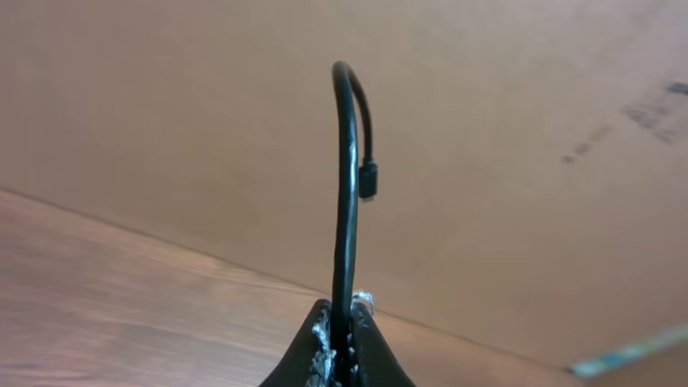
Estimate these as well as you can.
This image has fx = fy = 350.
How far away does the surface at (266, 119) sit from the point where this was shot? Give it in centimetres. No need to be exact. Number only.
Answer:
53
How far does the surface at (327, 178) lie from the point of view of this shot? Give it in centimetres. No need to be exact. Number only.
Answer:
59
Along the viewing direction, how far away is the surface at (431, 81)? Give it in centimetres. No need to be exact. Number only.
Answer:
48
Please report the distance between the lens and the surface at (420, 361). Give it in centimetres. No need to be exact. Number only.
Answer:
80
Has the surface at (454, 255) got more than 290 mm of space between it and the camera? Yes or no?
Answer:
yes
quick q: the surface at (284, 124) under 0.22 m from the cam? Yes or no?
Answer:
no
